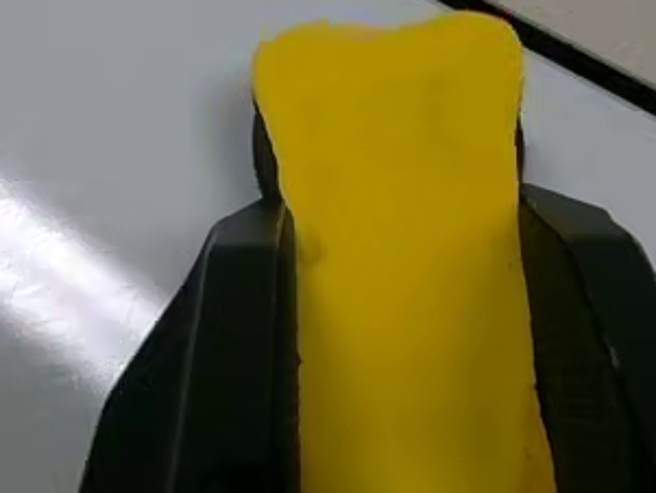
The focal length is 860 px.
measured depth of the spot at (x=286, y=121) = 10 cm.
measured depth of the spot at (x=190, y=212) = 12 cm.
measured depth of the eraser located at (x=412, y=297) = 10 cm.
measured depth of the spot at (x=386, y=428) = 9 cm.
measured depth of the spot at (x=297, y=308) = 9 cm.
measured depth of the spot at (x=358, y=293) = 10 cm.
